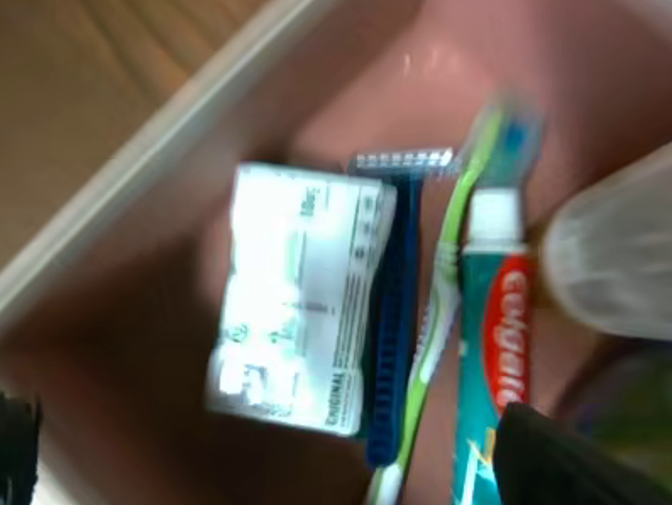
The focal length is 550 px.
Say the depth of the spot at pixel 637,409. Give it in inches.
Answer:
Roughly 6.9 inches from the viewpoint.
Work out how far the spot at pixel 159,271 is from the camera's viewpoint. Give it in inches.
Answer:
About 8.4 inches.
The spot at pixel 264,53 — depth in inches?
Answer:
Close to 5.3 inches.
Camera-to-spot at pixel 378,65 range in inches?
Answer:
8.9 inches.
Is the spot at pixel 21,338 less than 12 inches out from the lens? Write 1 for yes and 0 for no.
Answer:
1
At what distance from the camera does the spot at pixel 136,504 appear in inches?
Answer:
The camera is 6.1 inches from the spot at pixel 136,504.
